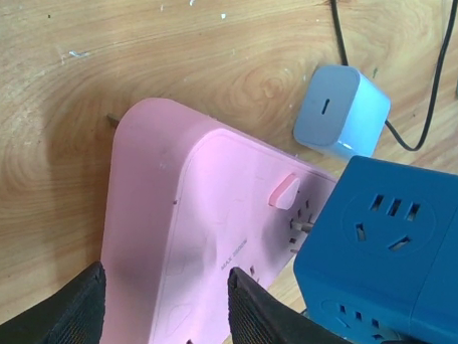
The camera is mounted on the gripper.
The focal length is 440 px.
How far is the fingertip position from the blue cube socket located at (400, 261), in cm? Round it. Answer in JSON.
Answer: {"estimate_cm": 8}
